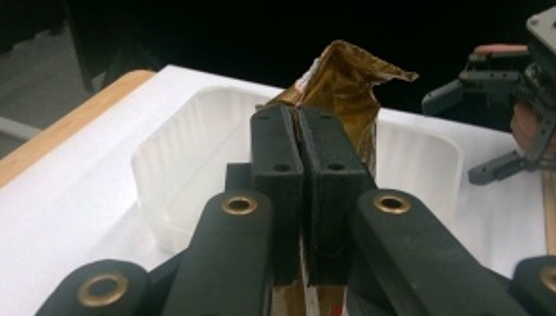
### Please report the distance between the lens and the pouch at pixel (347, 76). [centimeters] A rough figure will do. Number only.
15

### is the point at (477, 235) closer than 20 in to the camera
Yep.

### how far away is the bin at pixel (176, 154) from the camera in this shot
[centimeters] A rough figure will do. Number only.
36

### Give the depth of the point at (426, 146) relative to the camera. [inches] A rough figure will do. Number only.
13

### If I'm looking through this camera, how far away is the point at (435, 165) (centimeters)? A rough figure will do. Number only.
34

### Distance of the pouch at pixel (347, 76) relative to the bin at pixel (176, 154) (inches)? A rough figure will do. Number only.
10

